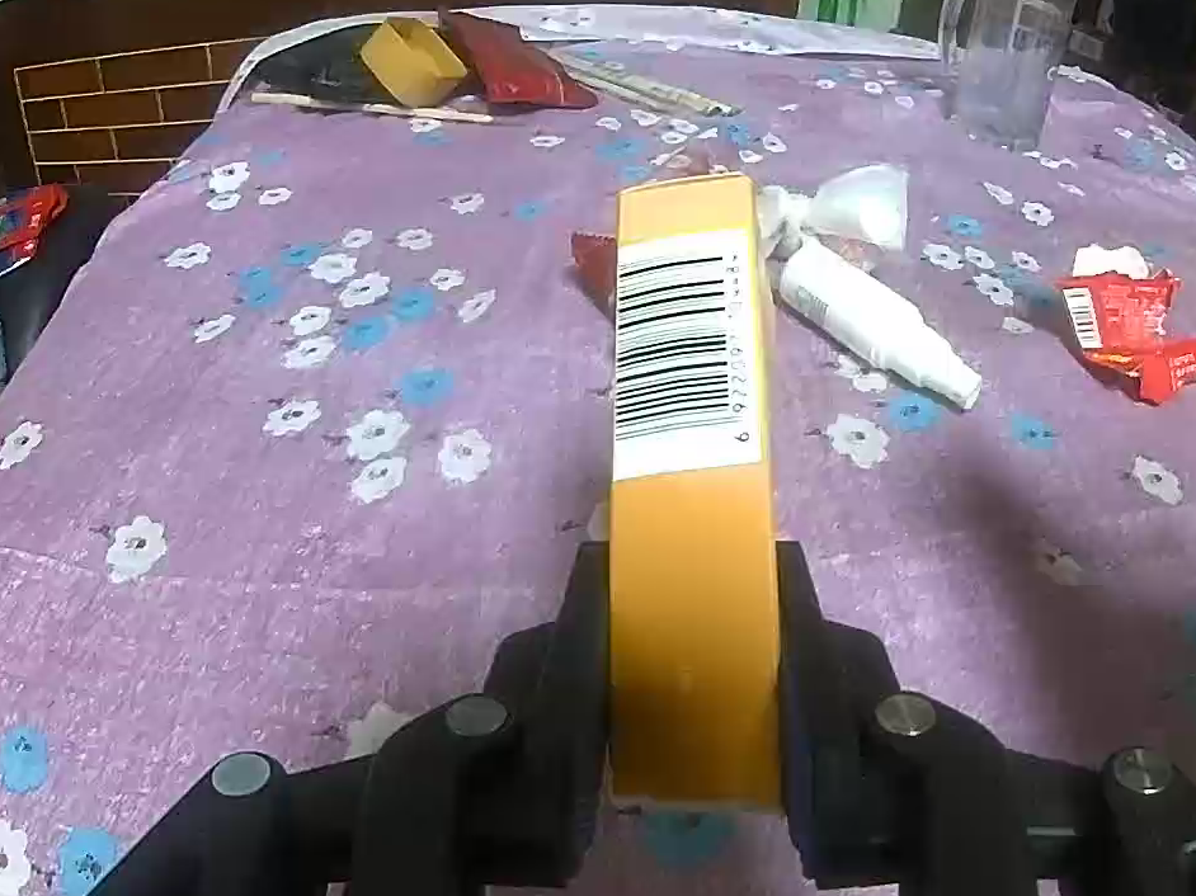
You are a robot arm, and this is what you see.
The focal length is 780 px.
object width the orange box at (x=693, y=480) = 23 millimeters
depth to the orange box at (x=693, y=480) = 109 millimeters
